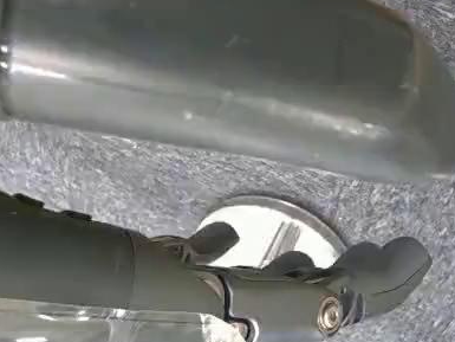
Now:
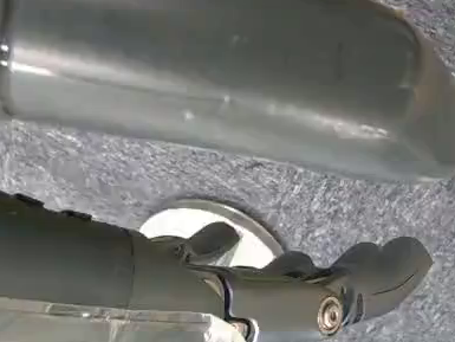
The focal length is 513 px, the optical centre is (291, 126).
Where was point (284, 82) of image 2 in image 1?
moved
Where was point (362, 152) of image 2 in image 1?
moved
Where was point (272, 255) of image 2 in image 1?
[332, 249]
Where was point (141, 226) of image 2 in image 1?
[199, 225]
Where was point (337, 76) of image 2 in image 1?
moved
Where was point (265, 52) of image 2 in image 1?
moved
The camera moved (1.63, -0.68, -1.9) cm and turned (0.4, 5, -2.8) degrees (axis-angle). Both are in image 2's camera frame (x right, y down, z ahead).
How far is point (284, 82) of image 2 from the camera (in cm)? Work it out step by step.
Same point in image 1: it moved, so can't triangulate
Depth: about 11.1 cm
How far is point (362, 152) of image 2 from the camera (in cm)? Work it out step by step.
Same point in image 1: it moved, so can't triangulate
Depth: about 12.5 cm
